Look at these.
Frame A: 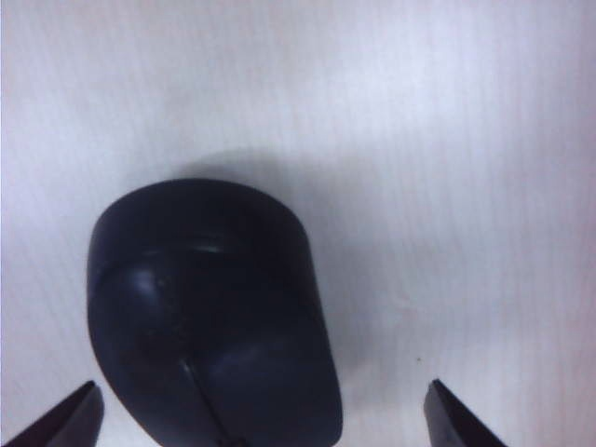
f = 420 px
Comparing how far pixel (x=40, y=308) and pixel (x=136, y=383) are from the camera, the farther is pixel (x=40, y=308).
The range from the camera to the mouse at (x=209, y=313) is 9.8 centimeters.
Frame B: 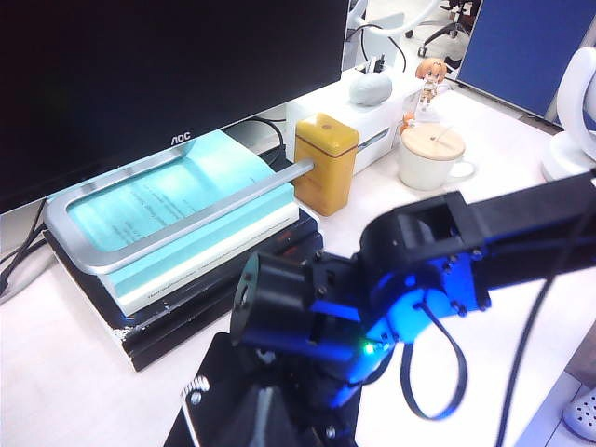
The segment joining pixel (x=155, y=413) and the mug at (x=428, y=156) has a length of 51.6 centimeters.
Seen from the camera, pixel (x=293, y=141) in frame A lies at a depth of 11.6 centimeters.
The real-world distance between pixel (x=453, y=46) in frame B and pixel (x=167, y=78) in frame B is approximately 322.1 centimeters.
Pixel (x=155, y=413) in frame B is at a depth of 43.5 centimeters.
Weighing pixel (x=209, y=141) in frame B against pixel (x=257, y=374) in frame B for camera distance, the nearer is pixel (x=257, y=374) in frame B.
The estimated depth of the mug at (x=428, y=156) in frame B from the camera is 67.0 centimeters.
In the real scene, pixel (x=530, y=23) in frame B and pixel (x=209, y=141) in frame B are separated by 202.4 centimeters, point to point.
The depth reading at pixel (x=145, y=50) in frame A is 10.9 centimeters.
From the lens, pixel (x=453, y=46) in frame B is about 314.6 centimeters away.
